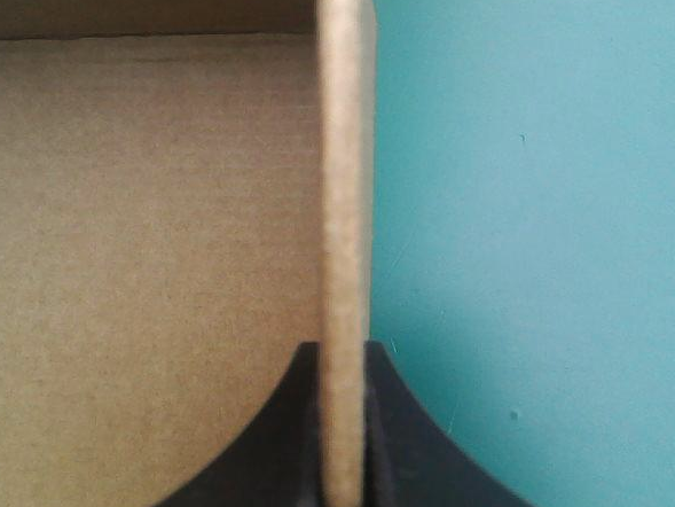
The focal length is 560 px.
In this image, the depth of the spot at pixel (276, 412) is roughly 9.0 cm.
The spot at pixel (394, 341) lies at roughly 34.5 cm from the camera.
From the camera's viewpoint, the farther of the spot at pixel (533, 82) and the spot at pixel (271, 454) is the spot at pixel (533, 82).
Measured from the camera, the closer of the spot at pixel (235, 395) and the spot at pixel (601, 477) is the spot at pixel (235, 395).
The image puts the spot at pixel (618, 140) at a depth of 34.6 cm.
